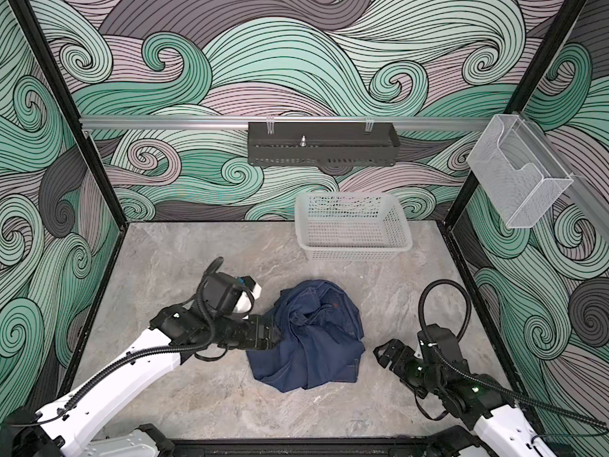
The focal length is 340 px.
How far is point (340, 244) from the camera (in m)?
1.179
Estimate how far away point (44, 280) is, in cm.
86.4
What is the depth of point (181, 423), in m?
0.814
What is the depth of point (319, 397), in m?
0.853
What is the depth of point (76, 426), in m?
0.410
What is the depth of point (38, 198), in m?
0.840
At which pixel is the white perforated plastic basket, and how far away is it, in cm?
(331, 225), 123.9 cm
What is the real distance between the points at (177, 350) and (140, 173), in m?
0.798
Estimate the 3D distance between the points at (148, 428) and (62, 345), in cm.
42.3
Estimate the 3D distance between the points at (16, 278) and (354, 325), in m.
0.805
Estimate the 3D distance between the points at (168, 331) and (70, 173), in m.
0.701
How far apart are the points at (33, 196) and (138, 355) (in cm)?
59.0
